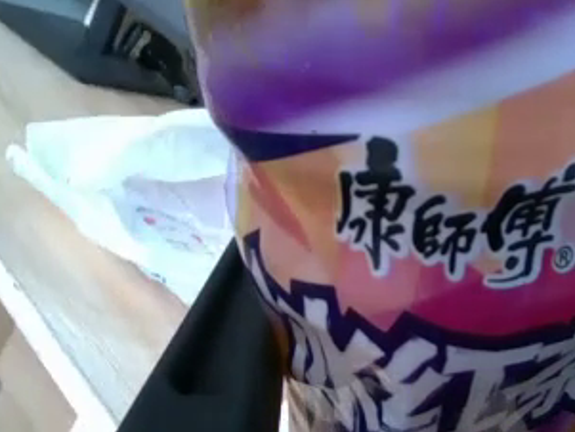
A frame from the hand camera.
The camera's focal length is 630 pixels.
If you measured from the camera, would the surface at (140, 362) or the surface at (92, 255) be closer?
the surface at (140, 362)
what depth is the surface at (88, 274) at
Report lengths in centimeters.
40.9 centimeters
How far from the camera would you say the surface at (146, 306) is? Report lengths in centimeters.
40.4 centimeters
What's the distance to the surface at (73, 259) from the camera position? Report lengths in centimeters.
41.7 centimeters
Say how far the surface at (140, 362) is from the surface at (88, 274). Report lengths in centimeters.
8.3 centimeters
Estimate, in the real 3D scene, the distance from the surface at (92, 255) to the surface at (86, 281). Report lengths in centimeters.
3.8 centimeters
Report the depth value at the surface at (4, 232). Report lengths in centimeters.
40.9 centimeters
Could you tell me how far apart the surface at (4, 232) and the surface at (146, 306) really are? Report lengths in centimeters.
9.6 centimeters
